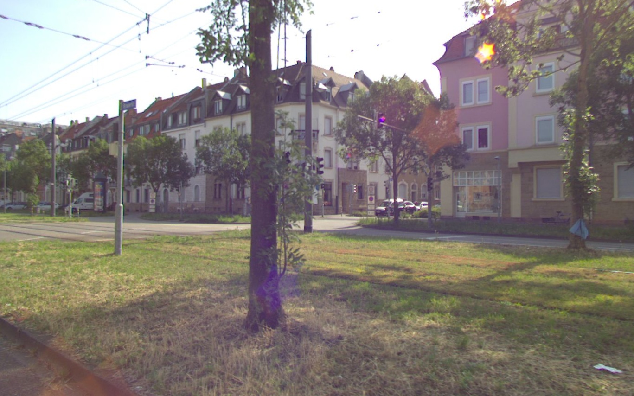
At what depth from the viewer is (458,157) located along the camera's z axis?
28.2m

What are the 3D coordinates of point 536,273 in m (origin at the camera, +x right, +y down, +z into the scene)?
(4.09, 1.36, 8.75)

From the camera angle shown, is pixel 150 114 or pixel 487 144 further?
pixel 150 114

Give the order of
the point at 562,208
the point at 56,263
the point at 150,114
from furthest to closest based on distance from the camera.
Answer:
the point at 150,114
the point at 562,208
the point at 56,263

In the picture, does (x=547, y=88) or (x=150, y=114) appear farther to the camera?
(x=150, y=114)

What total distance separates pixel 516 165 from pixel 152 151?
114 ft

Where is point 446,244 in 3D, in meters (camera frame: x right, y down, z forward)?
(4.38, 1.52, 15.78)

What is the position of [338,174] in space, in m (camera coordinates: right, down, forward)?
(2.33, -2.53, 51.19)

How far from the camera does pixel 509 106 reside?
108 ft

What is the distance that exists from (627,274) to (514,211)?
2622cm

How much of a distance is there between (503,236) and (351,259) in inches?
624

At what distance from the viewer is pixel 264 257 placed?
38.0ft

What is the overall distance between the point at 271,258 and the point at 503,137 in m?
27.8

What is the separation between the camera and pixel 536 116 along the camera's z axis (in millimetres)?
31682

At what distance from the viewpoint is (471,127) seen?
35736 millimetres

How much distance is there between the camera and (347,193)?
52718 mm

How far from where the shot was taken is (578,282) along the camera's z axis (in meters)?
7.60

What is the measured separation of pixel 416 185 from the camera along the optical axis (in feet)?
212

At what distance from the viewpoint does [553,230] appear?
2566cm

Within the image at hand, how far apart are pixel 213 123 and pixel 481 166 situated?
113 feet

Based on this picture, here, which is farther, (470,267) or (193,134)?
(193,134)

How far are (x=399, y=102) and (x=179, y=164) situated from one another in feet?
96.9

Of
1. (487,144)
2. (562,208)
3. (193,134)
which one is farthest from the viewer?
(193,134)
